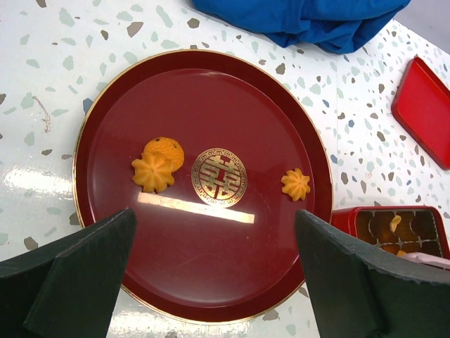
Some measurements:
The sideways direction that takes the gripper toward the dark red plate located at (211,105) is left.
the on-screen vertical direction for getting the dark red plate located at (211,105) to the gold emblem is down
